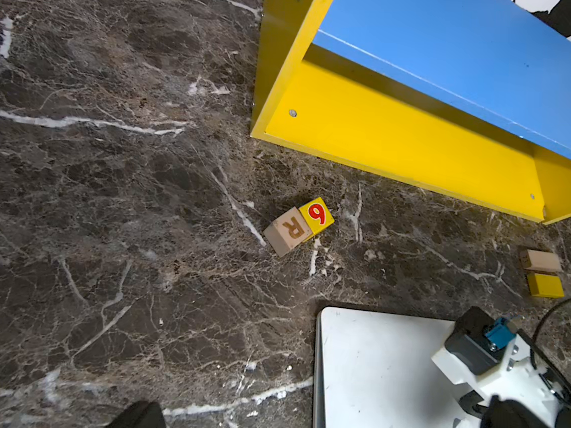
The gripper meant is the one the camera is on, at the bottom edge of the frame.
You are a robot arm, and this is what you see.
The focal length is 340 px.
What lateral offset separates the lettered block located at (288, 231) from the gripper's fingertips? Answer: Left 1.3 inches
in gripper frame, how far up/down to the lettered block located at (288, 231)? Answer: Down 2.3 inches
